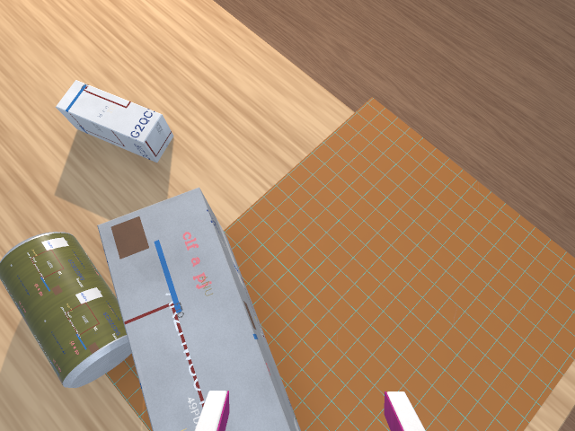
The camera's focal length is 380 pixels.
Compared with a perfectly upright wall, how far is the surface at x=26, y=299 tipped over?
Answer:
65°
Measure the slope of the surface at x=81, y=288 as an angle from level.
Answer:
43°
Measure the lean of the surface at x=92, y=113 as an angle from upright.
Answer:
90°
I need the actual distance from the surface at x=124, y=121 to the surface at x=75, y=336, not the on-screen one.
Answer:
20.6 cm
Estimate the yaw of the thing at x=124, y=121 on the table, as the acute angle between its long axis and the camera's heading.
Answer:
66°
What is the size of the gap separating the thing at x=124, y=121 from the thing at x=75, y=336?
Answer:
10.6 cm
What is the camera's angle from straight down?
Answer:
19°
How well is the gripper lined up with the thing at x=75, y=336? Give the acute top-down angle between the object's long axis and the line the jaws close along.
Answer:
50°
